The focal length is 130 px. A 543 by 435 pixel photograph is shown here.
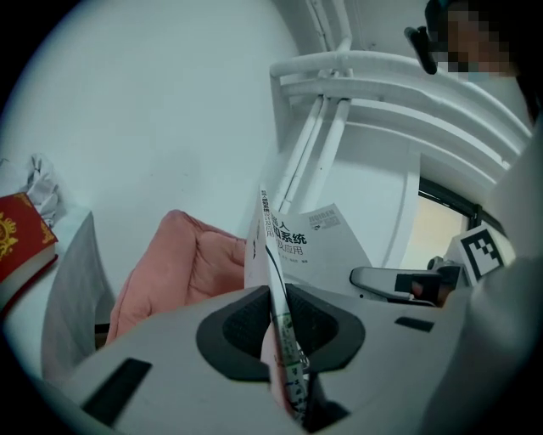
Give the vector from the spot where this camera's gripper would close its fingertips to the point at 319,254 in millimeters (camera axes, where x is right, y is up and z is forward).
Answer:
(52, 5, 49)

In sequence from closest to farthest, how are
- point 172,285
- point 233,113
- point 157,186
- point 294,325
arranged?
point 294,325
point 172,285
point 157,186
point 233,113

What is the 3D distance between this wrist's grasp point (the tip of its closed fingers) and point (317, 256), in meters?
0.069

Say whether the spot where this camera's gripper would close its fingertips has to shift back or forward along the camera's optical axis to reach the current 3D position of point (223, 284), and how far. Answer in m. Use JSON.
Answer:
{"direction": "forward", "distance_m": 0.259}

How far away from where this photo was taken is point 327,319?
0.056 m

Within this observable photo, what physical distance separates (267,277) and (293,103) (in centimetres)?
145.1

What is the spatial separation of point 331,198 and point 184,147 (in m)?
0.911

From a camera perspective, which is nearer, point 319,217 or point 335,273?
point 335,273

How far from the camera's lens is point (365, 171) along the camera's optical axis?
0.748 meters

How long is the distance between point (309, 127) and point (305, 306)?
0.987 meters

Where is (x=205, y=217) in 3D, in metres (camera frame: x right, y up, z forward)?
(-0.411, -0.001, 0.726)

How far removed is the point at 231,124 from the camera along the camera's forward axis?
64.8 centimetres

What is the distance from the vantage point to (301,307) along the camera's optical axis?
0.077 metres

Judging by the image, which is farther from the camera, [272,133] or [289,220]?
[272,133]

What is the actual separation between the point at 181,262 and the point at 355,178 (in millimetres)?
1029

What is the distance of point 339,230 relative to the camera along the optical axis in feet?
0.549

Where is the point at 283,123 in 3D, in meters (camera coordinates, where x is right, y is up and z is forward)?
(0.094, 0.859, 1.012)

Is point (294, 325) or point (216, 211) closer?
point (294, 325)

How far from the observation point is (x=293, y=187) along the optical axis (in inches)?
28.94

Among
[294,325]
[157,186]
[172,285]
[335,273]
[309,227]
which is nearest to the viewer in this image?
[294,325]

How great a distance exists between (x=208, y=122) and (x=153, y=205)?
0.495 metres

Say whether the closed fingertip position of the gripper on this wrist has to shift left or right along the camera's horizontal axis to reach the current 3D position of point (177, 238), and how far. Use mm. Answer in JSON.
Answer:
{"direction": "left", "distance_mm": 288}

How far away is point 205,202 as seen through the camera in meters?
0.699

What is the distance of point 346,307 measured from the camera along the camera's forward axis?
6.0 cm

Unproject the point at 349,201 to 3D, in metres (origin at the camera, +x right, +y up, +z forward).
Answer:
(0.504, 0.105, 0.768)

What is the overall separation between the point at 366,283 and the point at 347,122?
1.270 meters

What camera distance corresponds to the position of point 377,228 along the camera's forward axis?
658 mm
